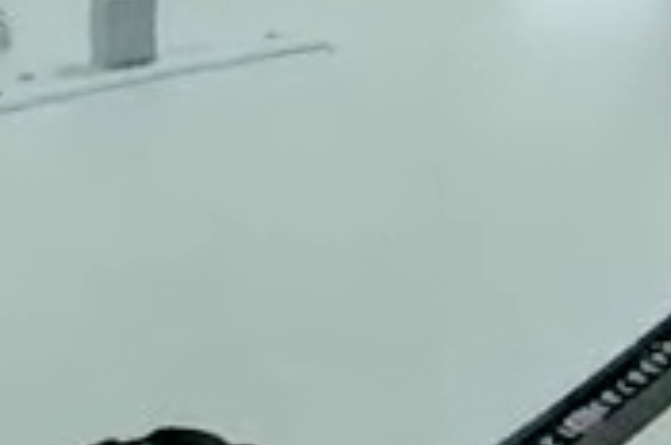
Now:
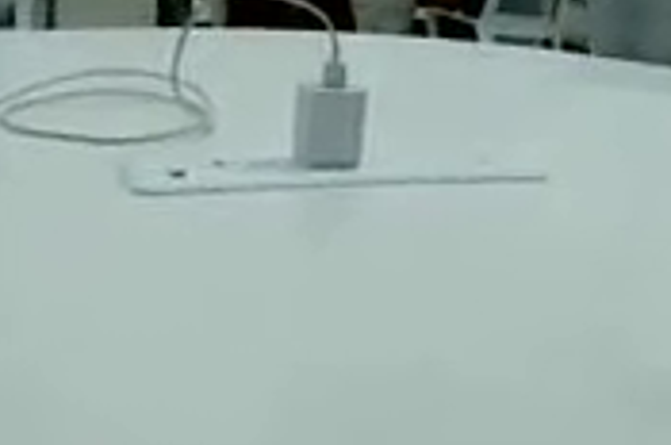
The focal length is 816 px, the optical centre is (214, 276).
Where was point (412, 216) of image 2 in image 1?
[211, 103]
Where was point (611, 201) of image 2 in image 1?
[394, 61]
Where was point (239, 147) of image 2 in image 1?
[42, 57]
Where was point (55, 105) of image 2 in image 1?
out of view
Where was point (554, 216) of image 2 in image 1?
[341, 84]
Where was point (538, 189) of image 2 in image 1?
[324, 59]
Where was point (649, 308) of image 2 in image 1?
[437, 164]
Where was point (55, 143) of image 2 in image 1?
out of view
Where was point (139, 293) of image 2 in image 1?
out of view
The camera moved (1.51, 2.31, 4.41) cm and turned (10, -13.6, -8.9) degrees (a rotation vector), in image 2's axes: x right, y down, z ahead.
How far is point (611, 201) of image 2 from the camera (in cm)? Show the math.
In image 1: (394, 61)
Lens distortion: too large to triangulate
Depth ≈ 50.6 cm
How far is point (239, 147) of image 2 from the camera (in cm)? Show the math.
In image 1: (42, 57)
Lens distortion: too large to triangulate
Depth ≈ 54.3 cm
